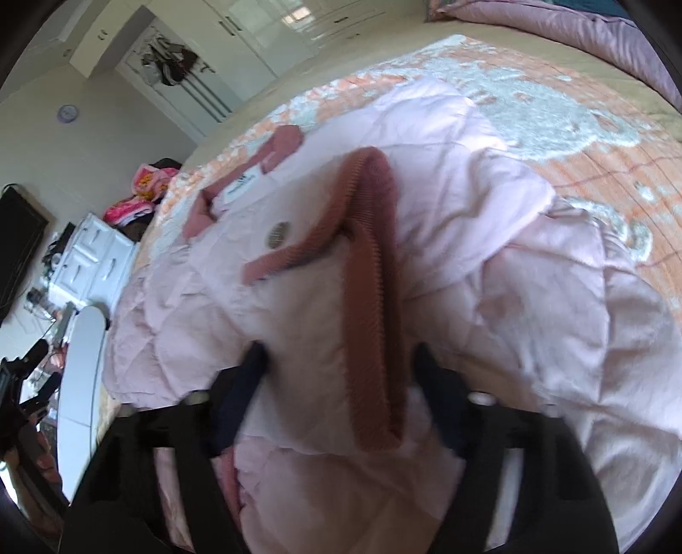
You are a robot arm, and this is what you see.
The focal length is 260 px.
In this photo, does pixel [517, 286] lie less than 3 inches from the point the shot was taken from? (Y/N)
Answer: N
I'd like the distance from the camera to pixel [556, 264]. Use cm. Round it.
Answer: I'd estimate 9 centimetres.
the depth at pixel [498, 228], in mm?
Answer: It's roughly 107 millimetres from the lens.
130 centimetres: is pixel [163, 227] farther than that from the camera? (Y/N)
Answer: N
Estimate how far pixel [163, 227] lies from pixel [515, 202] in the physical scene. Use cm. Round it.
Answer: About 74 centimetres, straight-line.
